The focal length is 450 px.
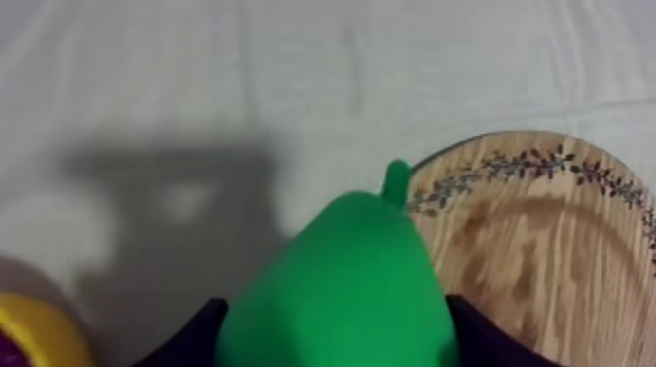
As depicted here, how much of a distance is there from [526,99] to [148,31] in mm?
290

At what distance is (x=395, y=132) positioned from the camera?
11.96 inches

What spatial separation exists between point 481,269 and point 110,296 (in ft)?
0.841

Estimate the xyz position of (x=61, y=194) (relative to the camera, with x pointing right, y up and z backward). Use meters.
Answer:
(-0.196, -0.009, -0.287)

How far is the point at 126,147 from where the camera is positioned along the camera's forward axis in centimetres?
29.3

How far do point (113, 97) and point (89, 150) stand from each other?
0.141ft

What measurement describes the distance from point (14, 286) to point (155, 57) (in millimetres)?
211

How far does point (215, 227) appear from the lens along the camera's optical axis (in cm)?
29.1

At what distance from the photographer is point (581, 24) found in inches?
12.59

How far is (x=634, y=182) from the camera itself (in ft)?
0.934

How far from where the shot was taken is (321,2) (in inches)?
12.48

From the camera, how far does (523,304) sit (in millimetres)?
281

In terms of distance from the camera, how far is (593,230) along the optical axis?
28.6 cm

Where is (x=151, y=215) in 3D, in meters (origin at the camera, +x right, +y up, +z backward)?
(-0.121, -0.022, -0.290)

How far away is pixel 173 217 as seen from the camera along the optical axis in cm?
29.1

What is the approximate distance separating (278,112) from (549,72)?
21.0 cm

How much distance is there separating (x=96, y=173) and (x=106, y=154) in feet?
0.053

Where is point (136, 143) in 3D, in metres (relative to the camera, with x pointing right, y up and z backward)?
(-0.134, 0.028, -0.294)
